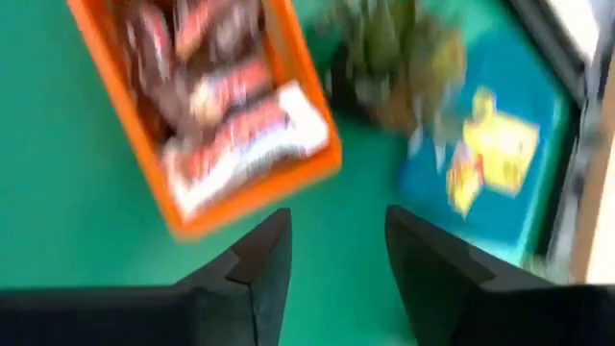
Query: Relative to my fingertips, how far to the side is the orange tray @ [291, 177] (centimetres)?
Result: Left 2.0 cm
Query: Would a 20 cm advance of the TCP along its approach vector fall short of the orange tray @ [291, 177]?
1. No
2. Yes
Result: 1
